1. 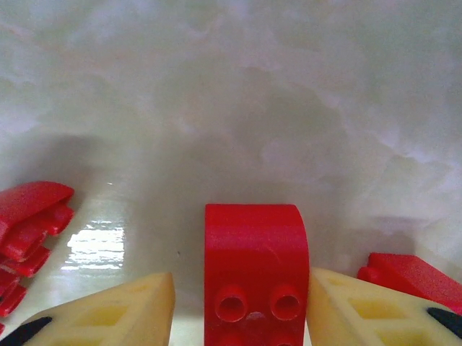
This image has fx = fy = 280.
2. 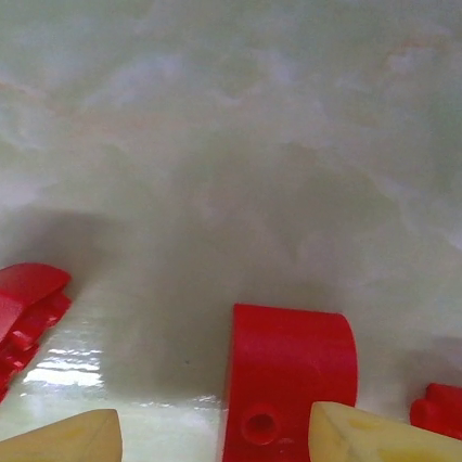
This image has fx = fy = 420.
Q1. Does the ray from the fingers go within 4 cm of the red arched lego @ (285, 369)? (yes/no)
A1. Yes.

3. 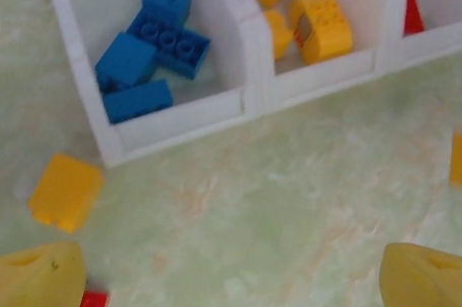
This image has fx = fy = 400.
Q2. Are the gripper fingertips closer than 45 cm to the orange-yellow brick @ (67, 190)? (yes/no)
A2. Yes.

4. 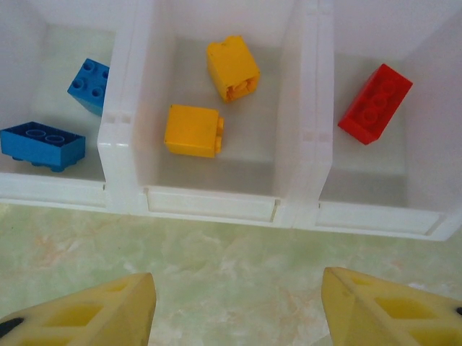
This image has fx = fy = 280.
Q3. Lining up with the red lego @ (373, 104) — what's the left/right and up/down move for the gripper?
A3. Right by 11.9 cm, then up by 2.6 cm.

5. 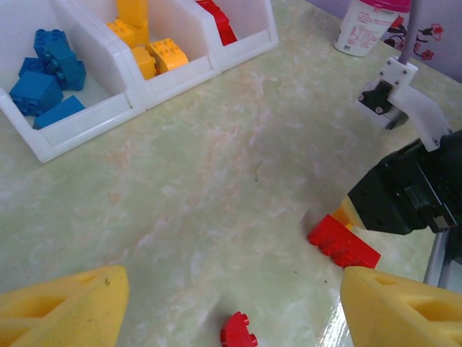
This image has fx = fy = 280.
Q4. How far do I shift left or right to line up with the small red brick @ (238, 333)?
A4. Right by 0.4 cm.

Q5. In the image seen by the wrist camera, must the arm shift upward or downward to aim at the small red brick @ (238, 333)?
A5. Down.

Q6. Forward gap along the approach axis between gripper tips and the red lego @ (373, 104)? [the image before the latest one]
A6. 17.3 cm.

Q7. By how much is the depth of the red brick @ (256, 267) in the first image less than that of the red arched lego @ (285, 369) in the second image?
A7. 2.5 cm.

